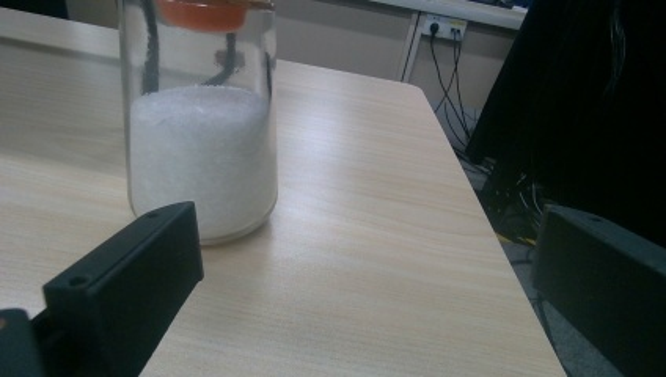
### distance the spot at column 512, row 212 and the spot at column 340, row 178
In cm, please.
I get 147.1 cm.

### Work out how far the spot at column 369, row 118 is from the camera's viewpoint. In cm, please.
36.2 cm from the camera.

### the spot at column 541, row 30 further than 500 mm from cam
yes

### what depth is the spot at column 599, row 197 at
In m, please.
Maybe 1.233 m.

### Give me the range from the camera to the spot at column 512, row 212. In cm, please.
Somewhere near 149.6 cm.

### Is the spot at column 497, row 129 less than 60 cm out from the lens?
no

